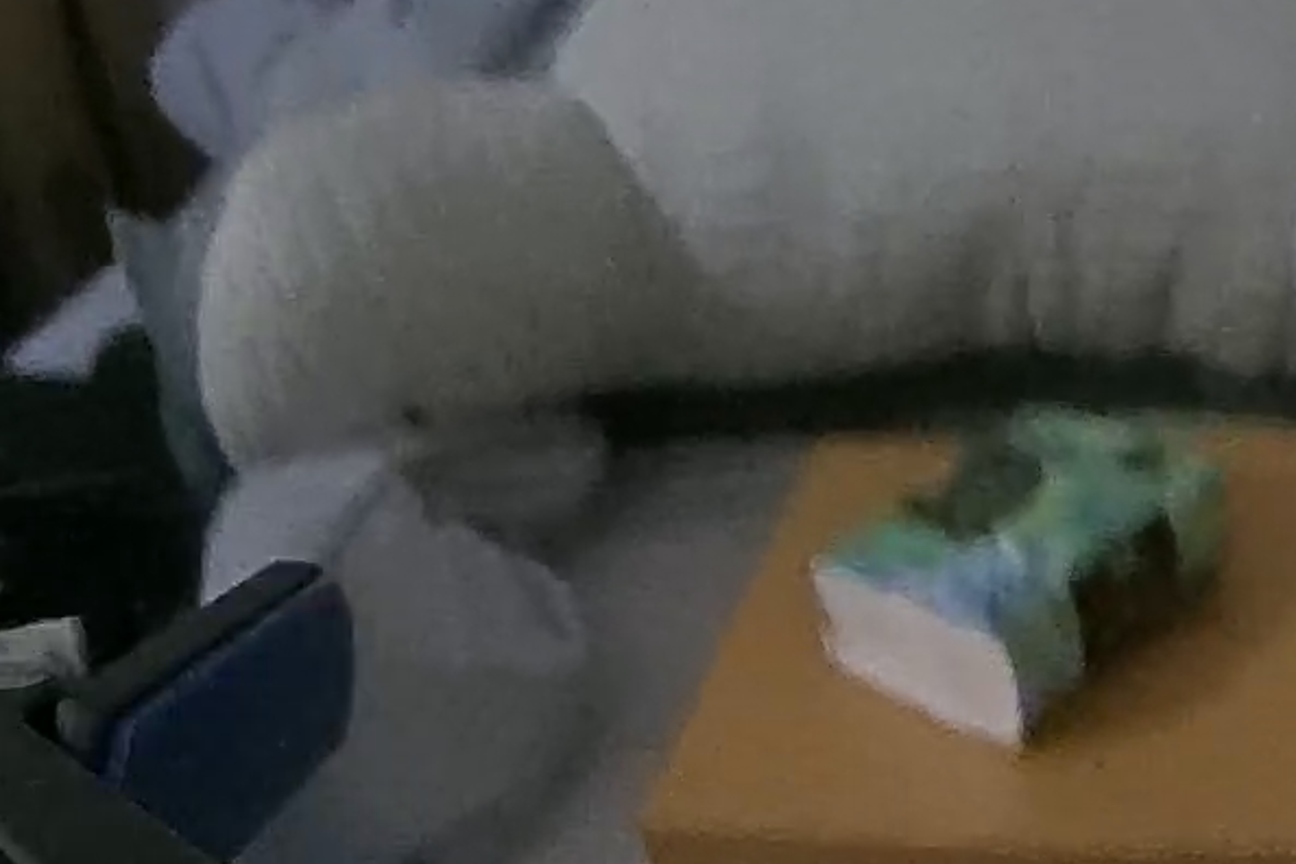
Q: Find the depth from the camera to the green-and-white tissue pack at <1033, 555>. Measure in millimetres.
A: approx. 556 millimetres
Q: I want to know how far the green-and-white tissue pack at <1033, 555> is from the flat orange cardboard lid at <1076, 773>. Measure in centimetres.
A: approx. 7.8 centimetres
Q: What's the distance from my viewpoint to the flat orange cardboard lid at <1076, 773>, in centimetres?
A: approx. 52.4 centimetres
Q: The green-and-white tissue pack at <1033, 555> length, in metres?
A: approx. 0.142 metres
